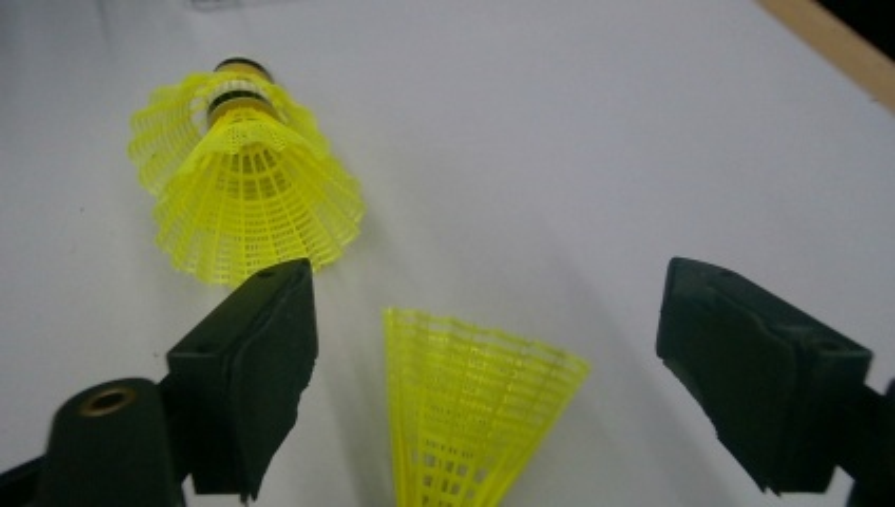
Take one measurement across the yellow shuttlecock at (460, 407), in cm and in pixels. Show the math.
True size ≈ 6.3 cm
Edges: (389, 407), (564, 407)
Size in the image = 564 - 389 = 175 px
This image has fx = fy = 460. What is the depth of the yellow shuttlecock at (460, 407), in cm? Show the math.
Distance from the camera = focal length × true size / size in the image = 460 × 6.3 / 175 = 16.6 cm
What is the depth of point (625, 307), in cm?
19.1
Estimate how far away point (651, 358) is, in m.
0.181
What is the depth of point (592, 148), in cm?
23.4
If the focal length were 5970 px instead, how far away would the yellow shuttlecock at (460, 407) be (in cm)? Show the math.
Distance from the camera = focal length × true size / size in the image = 5970 × 6.3 / 175 = 214.9 cm
